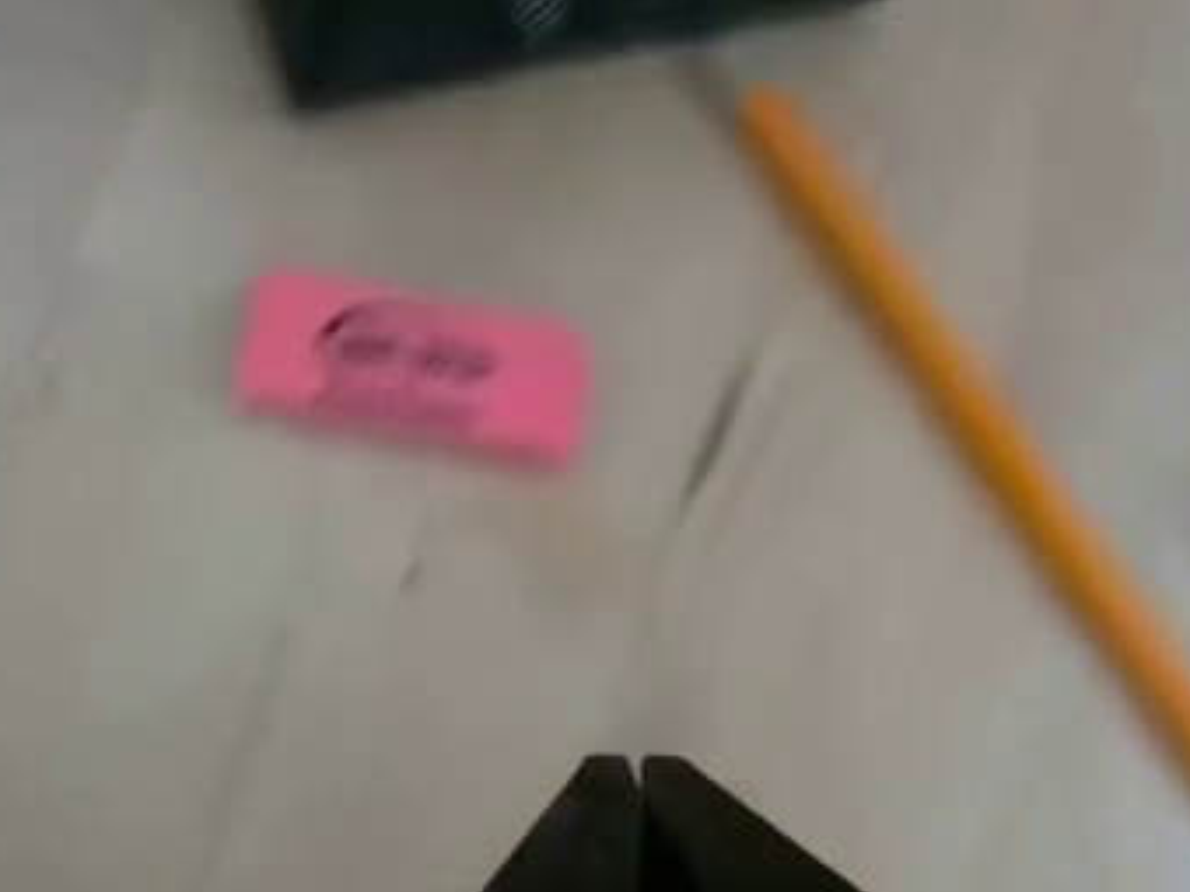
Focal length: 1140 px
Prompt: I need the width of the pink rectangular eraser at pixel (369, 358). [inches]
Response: 0.8 inches

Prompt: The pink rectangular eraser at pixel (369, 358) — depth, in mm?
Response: 167 millimetres

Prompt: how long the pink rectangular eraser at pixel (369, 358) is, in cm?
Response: 5.1 centimetres

